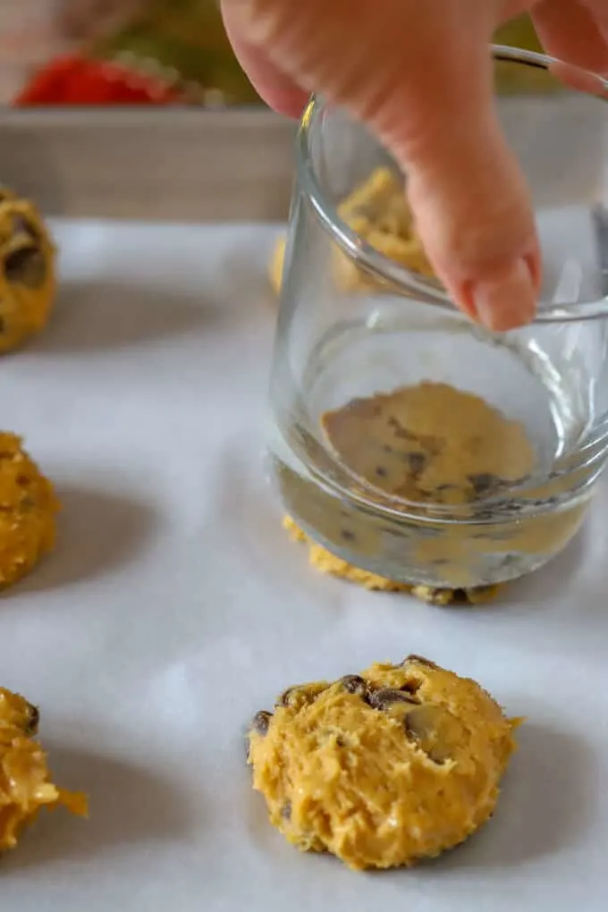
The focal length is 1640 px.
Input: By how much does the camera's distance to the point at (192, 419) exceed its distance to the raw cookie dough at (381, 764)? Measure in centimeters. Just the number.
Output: 9.2
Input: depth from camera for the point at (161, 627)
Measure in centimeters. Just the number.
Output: 35.0
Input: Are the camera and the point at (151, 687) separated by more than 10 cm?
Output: yes
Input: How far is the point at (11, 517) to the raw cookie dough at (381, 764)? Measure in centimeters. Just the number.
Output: 9.9
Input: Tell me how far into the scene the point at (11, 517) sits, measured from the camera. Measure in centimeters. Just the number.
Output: 35.0
